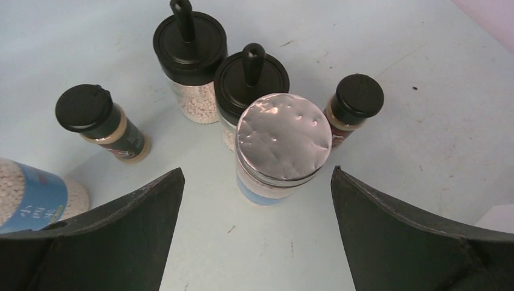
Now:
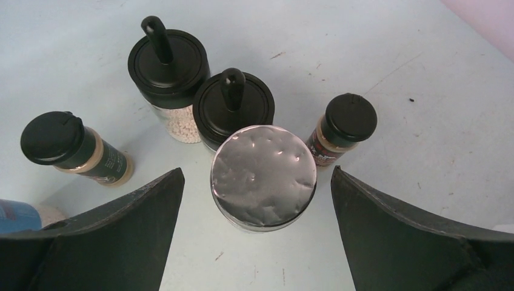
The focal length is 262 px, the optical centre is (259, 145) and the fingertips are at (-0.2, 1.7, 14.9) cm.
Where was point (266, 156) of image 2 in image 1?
[286, 120]
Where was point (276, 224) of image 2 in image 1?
[295, 179]
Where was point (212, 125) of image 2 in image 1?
[231, 99]
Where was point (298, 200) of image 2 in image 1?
[315, 159]
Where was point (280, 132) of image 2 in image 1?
[299, 100]
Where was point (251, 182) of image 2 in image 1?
[273, 142]
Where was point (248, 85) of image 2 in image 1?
[266, 63]
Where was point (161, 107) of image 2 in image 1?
[182, 84]
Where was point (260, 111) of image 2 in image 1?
[276, 86]
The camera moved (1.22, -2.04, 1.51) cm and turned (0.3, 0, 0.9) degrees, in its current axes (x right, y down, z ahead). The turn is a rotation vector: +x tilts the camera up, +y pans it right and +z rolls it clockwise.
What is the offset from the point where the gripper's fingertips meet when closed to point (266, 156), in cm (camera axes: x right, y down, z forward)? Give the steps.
In image 1: (286, 120)
Lens distortion: small
With the camera's turn undone = (286, 120) rotated by (-0.3, 0, -0.9) degrees = (286, 121)
Shift in y = 121 - 156 = -35 px
Pixels from centre = 121 - 145 = -24 px
Depth = (focal length * move down - pixels from centre * move ahead) / shift = (262 * (-2.04) - (-24) * 1.51) / (-35) = (-534.48 - (-36.24)) / (-35) = -498.24 / (-35) = 14.2 cm
Right of the camera = (x - centre x) * depth / focal length = (266 - 259) * 14.2 / 262 = 0.4 cm
Down from the camera = (y - centre y) * depth / focal length = (156 - 145) * 14.2 / 262 = 0.6 cm
From the fingertips = (right, down, depth) - fingertips = (0.4, 0.6, 14.2) - (-0.2, 1.7, 14.9) = (0.6, -1.1, -0.7) cm
Between the fingers? maybe
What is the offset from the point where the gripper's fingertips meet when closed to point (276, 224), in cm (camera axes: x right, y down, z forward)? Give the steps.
In image 1: (295, 179)
Lens distortion: small
With the camera's turn undone = (295, 179) rotated by (-0.3, 0, -0.9) degrees = (296, 180)
Shift in y = 180 - 224 = -44 px
Pixels from centre = 180 - 145 = 35 px
Depth = (focal length * move down - pixels from centre * move ahead) / shift = (262 * (-2.04) - 35 * 1.51) / (-44) = (-534.48 - 52.85) / (-44) = -587.33 / (-44) = 13.3 cm
Right of the camera = (x - centre x) * depth / focal length = (276 - 259) * 13.3 / 262 = 0.9 cm
Down from the camera = (y - centre y) * depth / focal length = (224 - 145) * 13.3 / 262 = 4.0 cm
From the fingertips = (right, down, depth) - fingertips = (0.9, 4.0, 13.3) - (-0.2, 1.7, 14.9) = (1.1, 2.3, -1.6) cm
Between the fingers? maybe
